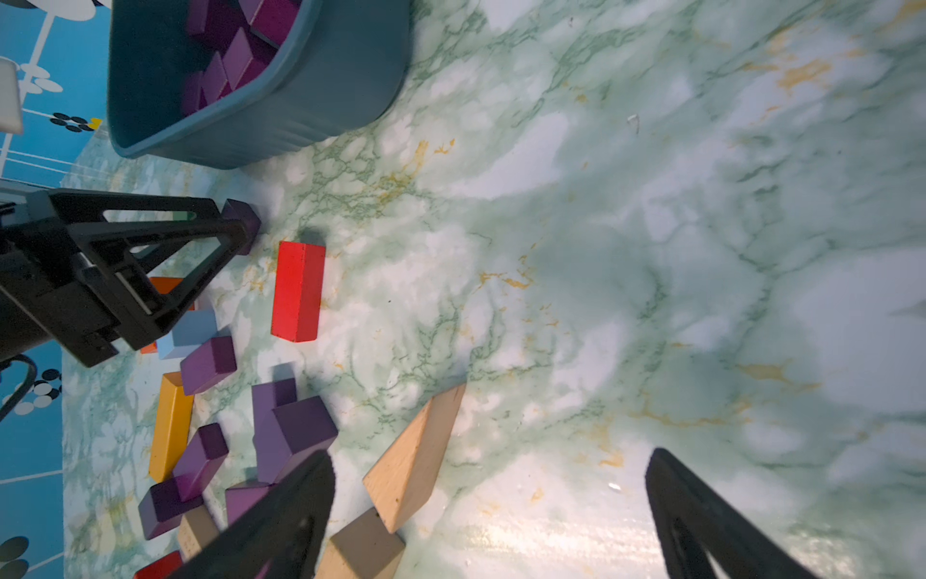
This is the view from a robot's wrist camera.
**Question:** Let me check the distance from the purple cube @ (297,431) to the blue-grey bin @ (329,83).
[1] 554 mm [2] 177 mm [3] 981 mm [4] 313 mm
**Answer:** 2

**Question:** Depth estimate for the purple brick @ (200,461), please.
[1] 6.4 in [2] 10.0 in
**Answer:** 2

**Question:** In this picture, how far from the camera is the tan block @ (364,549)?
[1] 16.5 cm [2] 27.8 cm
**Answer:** 1

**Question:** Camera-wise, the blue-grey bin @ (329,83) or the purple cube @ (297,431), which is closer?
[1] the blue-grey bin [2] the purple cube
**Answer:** 1

